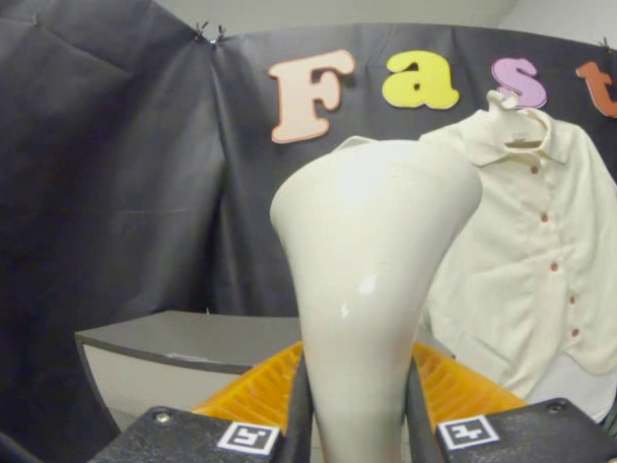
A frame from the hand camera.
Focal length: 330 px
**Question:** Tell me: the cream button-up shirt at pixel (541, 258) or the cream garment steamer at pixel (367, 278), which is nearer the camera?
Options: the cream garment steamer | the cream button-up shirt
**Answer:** the cream garment steamer

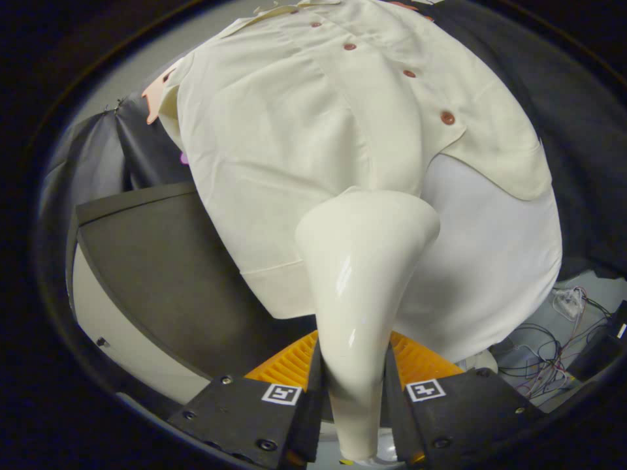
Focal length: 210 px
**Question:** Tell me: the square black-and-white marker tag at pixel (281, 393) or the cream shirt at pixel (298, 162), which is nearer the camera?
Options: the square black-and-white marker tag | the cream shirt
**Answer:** the square black-and-white marker tag

